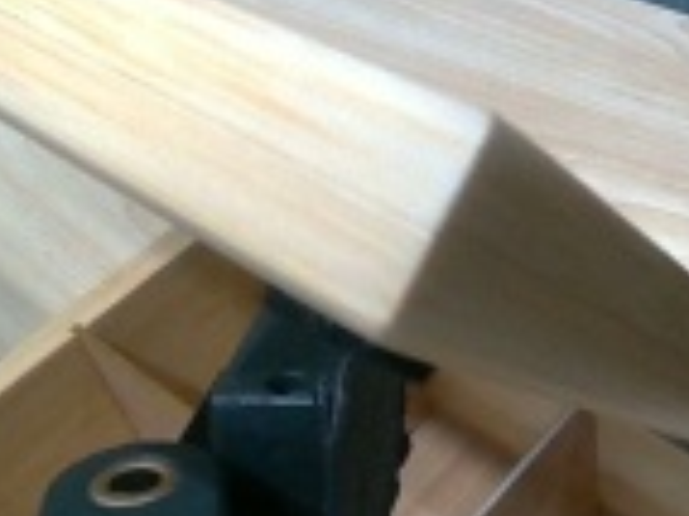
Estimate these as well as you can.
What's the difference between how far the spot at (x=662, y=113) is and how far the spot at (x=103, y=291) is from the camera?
About 11.7 cm.

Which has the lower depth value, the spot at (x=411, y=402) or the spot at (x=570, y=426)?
The spot at (x=570, y=426).

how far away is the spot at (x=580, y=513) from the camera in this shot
About 30.3 cm.

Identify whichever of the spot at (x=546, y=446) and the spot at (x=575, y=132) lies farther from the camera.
The spot at (x=575, y=132).

